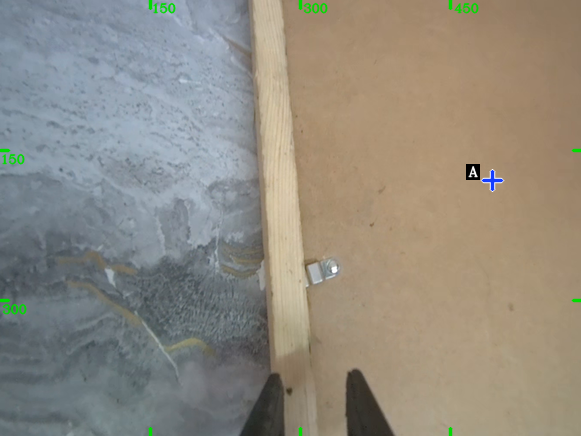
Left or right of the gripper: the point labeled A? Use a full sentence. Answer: The lateral correction needed for the point labeled A is to the right.
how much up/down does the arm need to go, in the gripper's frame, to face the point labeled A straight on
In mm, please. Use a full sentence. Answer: For the arm to point straight at the point labeled A, its up/down shift in the gripper's own frame is 35 millimetres up.
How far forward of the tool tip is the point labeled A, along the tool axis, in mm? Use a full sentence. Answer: Projected onto the approach axis, the distance from the fingertips to the point labeled A comes to 91 millimetres.
